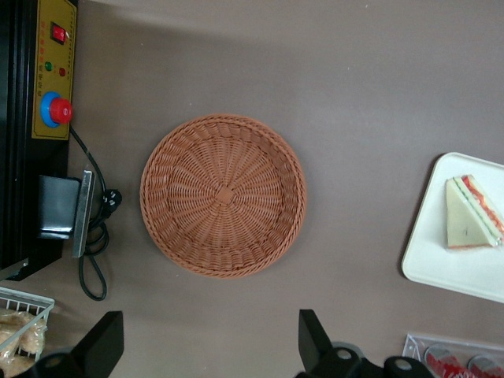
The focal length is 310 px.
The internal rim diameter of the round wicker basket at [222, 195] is 27.0 cm.
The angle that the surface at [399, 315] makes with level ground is 0 degrees.
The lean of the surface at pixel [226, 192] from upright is 89 degrees.
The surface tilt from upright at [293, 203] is 30 degrees.
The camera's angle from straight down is 7 degrees.
